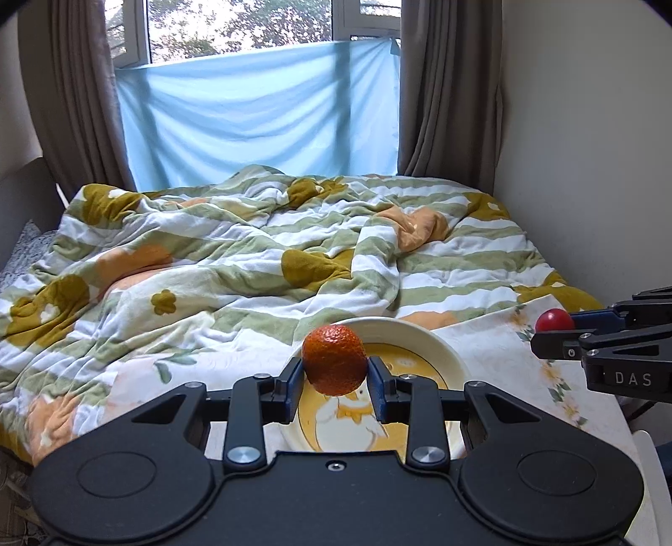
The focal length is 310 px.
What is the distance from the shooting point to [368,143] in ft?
4.40

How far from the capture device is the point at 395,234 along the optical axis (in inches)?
31.24

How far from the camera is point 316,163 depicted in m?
1.37

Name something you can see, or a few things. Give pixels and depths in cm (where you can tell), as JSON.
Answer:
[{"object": "orange tangerine", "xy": [333, 358], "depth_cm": 13.6}, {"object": "red fruit", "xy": [554, 320]}, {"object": "cream plate", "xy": [449, 353], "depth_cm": 31.5}]

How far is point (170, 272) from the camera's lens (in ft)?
2.26

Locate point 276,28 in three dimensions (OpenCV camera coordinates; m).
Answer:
(-0.251, -1.119, 0.953)

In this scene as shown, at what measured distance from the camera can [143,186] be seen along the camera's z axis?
4.168 ft

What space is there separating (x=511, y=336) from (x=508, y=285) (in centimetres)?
35.9

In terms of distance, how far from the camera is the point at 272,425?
29.1 centimetres

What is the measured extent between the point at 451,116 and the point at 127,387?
1.40 metres

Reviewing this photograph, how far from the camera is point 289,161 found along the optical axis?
4.394 feet

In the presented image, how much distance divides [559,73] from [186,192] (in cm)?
145.2

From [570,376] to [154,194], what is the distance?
139.1 centimetres

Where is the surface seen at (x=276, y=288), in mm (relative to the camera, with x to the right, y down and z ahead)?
(-135, -12, 703)

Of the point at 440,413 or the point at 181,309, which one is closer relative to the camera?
the point at 440,413

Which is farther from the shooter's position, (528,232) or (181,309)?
(528,232)

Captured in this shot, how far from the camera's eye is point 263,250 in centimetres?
75.7

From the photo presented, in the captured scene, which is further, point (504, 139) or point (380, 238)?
point (504, 139)
